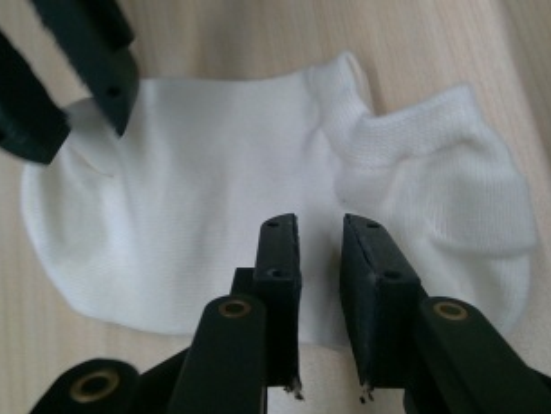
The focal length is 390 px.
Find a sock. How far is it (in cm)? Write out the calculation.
Location: (205, 235)
Opposite edges: (26, 226), (527, 186)
Size in the image = sqrt((527 - 26)**2 + (226 - 186)**2) = 503 px
True size ~ 16.7 cm
Distance from the camera = focal length * true size / size in the image = 390 * 16.7 / 503 = 12.9 cm
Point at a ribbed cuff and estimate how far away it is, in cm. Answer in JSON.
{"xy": [421, 136], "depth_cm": 11.8}
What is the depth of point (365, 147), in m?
0.123
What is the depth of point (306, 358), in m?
0.122
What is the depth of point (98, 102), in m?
0.095
